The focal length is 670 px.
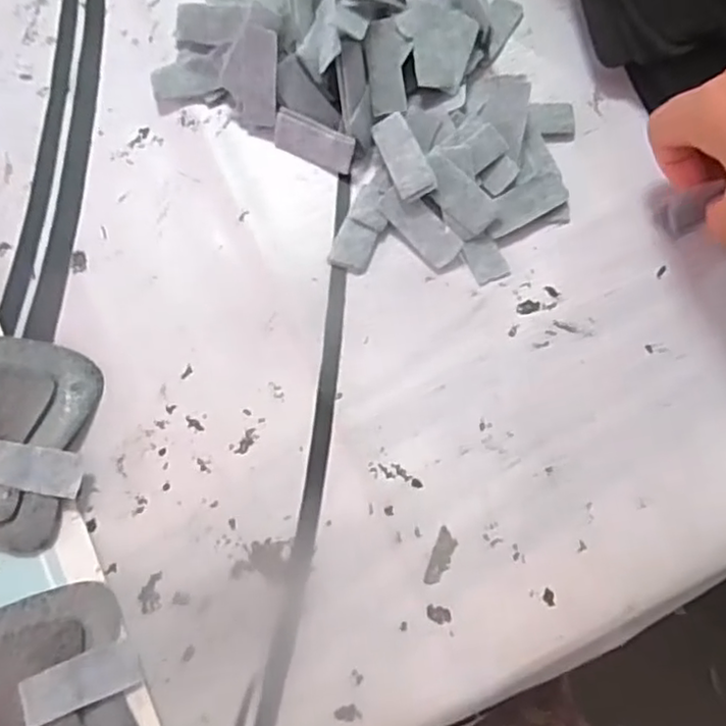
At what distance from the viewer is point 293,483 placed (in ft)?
0.995

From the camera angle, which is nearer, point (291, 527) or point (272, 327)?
point (291, 527)

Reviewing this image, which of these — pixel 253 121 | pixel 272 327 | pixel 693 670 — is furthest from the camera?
pixel 693 670

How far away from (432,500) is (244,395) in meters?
0.101

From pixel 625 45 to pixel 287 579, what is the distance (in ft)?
1.045

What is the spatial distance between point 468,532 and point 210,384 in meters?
0.138

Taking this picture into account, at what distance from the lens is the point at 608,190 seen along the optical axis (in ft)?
1.150

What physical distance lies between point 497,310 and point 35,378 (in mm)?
223

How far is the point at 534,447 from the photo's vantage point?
0.304 m

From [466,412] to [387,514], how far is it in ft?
0.196

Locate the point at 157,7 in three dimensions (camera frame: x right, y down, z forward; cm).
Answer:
(-12.0, -20.7, 38.9)

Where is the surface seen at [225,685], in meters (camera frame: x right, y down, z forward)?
(-0.057, 0.134, 0.277)

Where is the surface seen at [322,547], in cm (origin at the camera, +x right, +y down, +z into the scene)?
(-1.8, 8.1, 29.4)

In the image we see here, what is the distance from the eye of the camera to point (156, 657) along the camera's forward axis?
0.914ft

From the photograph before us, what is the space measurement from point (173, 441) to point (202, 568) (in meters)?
0.059

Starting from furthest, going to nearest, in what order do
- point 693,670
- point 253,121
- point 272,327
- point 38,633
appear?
point 693,670 > point 253,121 > point 272,327 > point 38,633

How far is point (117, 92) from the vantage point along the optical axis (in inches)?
14.74

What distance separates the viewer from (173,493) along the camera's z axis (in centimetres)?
30.2

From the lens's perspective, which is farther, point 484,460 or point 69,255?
point 69,255

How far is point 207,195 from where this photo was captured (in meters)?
0.354

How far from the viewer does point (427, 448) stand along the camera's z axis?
1.004 feet

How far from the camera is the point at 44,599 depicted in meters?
0.283

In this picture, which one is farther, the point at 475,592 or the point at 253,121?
the point at 253,121
